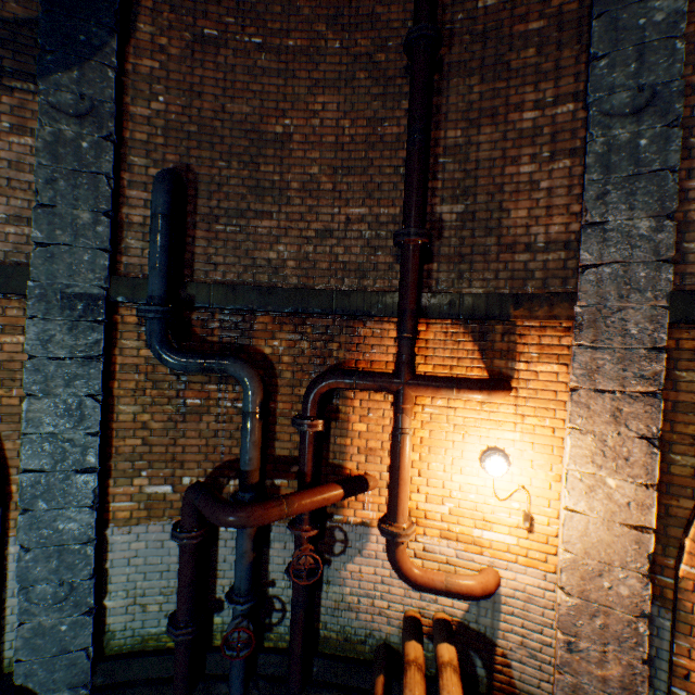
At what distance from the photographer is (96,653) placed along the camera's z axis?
3.83 metres

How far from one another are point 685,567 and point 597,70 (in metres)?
4.43

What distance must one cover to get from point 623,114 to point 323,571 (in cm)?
556

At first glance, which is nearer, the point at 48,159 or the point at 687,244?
the point at 687,244

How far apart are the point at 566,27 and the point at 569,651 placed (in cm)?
604

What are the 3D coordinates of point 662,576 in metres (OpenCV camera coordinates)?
(2.80, 2.03, 3.08)

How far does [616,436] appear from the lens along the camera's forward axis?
3104 mm

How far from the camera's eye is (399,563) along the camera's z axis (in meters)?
3.54

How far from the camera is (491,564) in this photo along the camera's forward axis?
3.69m

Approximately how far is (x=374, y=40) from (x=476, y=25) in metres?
1.11

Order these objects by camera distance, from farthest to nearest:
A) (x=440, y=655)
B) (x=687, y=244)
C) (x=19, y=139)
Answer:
(x=19, y=139) > (x=440, y=655) > (x=687, y=244)

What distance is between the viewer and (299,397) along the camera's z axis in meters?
4.09

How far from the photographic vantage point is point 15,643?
3502 millimetres

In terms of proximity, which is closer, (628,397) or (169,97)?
(628,397)

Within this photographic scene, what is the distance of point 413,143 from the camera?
3514 mm

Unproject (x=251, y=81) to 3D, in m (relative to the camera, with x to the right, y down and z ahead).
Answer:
(-1.11, -3.08, 4.03)

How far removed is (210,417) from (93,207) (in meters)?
2.53

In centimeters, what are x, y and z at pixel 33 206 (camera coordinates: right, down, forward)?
(-326, -146, 360)

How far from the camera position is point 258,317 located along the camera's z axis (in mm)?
4074

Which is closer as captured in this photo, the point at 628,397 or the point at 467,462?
the point at 628,397

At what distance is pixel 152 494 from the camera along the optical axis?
13.0 feet

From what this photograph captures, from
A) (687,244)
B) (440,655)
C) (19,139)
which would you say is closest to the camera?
(687,244)
